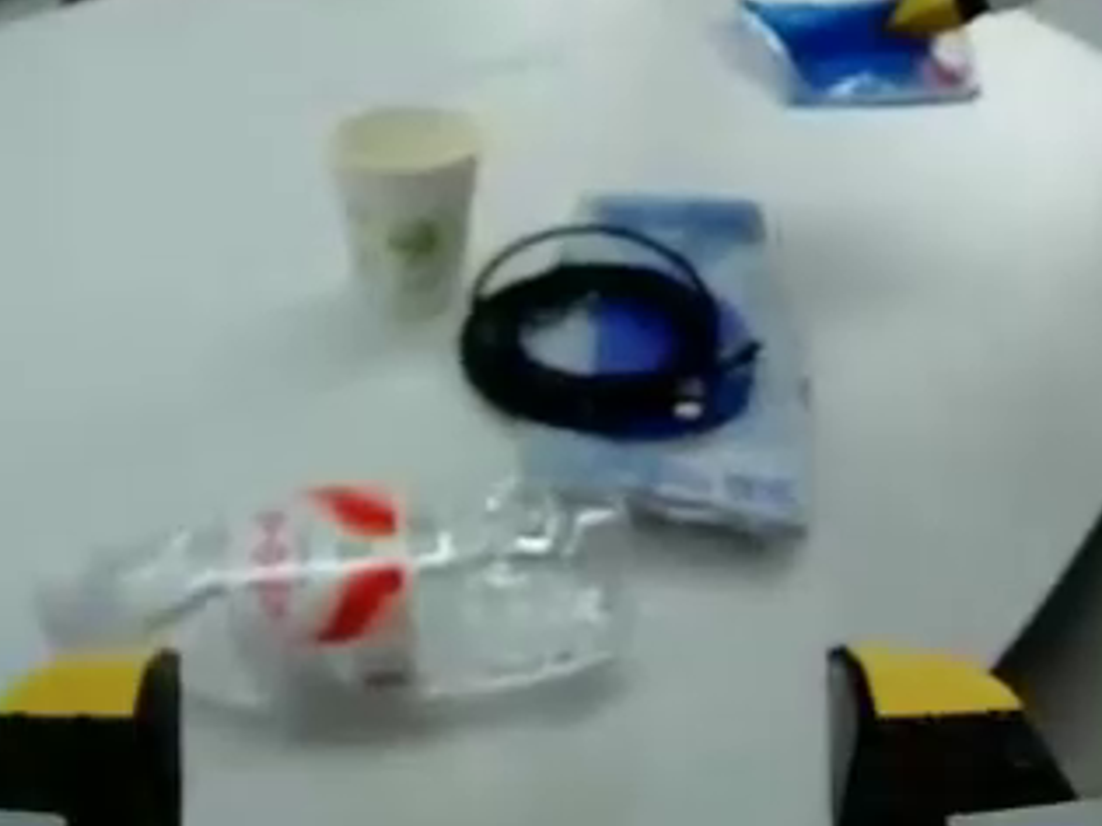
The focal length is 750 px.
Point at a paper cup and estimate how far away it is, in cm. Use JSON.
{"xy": [407, 201], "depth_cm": 30.4}
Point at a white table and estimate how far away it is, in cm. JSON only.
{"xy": [50, 260], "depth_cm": 37.2}
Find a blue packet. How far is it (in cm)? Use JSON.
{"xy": [848, 47], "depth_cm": 34.0}
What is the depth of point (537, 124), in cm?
52.1
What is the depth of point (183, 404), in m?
0.29
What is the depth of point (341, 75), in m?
0.59
